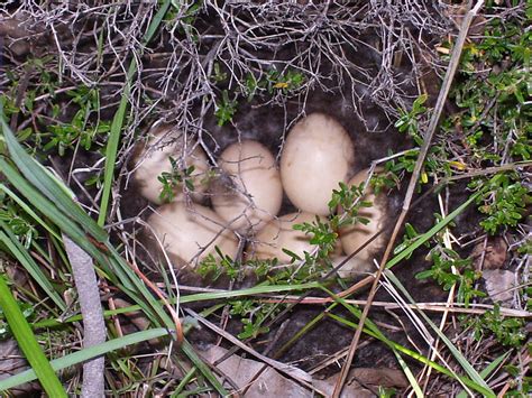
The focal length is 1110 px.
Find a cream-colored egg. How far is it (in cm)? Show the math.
Pixel: (367, 230)
Edge pixels: (361, 271), (367, 170)
Span in pixels = sqrt((367 - 361)^2 + (271 - 170)^2) = 101 px
True span: about 5.8 cm
Distance = focal length * true span / span in pixels = 1110 * 5.8 / 101 = 63.7 cm
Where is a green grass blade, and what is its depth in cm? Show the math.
Pixel: (115, 145)
Edge pixels: (99, 224), (133, 59)
Span in pixels = sqrt((133 - 99)^2 + (224 - 59)^2) = 168 px
True span: about 8.3 cm
Distance = focal length * true span / span in pixels = 1110 * 8.3 / 168 = 54.8 cm
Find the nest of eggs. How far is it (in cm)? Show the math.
Pixel: (253, 196)
Edge pixels: (138, 192), (385, 199)
Span in pixels = sqrt((385 - 138)^2 + (199 - 192)^2) = 247 px
True span: about 14.4 cm
Distance = focal length * true span / span in pixels = 1110 * 14.4 / 247 = 64.7 cm
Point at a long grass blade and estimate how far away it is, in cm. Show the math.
Pixel: (431, 232)
Edge pixels: (386, 267), (480, 192)
Span in pixels = sqrt((480 - 386)^2 + (267 - 192)^2) = 120 px
True span: about 6.2 cm
Distance = focal length * true span / span in pixels = 1110 * 6.2 / 120 = 57.4 cm
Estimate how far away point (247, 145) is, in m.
0.655
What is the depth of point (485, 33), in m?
0.570
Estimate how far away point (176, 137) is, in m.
0.604
